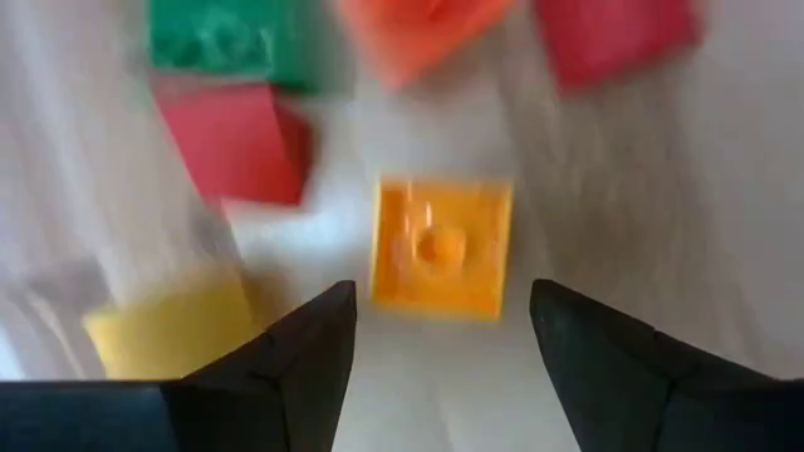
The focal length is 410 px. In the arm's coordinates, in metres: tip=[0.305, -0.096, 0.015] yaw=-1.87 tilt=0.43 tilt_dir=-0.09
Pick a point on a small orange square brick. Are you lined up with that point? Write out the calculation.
Small orange square brick: pixel (439, 245)
Spot straight below the gripper: (443, 300)
Offset right in the image ≈ -0.001 m
Offset up in the image ≈ 0.016 m
Image right, in the arm's axes = (cos(yaw), sin(yaw)) = (cos(-1.87), sin(-1.87)) = (-0.295, -0.956)
Image up, in the arm's axes = (-sin(yaw), cos(yaw)) = (0.956, -0.295)
Move = offset right × image right + offset up × image up = -0.001 × (-0.295, -0.956) + 0.016 × (0.956, -0.295) = (0.016, -0.004) m
New position = tip + move = (0.305, -0.096) + (0.016, -0.004) = (0.321, -0.100) m
Length of the move = √(0.016² + (-0.004)²) = 0.016 m
Lined up (within 0.02 m)? 0.016 < 0.02, so yes
